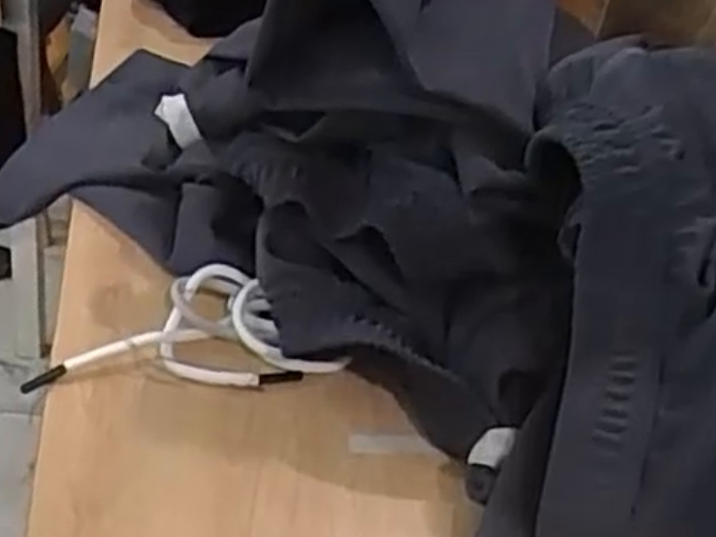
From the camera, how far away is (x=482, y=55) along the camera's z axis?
19.77 inches

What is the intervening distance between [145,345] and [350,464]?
0.390 feet

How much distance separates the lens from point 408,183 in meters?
0.495

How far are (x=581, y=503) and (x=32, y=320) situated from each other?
1.421 metres

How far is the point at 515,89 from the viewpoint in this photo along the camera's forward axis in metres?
0.498

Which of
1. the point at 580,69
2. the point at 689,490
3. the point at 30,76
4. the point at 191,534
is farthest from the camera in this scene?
the point at 30,76

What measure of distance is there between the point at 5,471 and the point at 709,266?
117.3cm

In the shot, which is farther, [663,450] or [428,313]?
[428,313]

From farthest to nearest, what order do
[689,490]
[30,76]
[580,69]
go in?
[30,76] > [580,69] > [689,490]

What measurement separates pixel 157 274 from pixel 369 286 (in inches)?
5.50

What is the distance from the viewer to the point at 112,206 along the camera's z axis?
62.8cm

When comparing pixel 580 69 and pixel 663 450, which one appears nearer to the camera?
pixel 663 450

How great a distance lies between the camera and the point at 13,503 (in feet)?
4.403

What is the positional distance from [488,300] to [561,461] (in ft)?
0.308

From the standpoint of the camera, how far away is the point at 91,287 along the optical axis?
1.831ft

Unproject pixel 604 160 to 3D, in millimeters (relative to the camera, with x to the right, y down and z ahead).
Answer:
(99, -44, 425)

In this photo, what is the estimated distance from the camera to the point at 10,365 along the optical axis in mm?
1582

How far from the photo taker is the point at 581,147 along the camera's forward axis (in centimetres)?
42.3

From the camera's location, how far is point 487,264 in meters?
0.490

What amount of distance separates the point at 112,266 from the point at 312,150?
14.7 cm

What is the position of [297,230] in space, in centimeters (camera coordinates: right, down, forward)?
(-3.0, -1.9, 50.4)

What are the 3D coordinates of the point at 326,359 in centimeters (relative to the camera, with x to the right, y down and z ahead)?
(-1.6, 4.6, 52.4)

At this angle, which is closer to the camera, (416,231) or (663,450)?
(663,450)
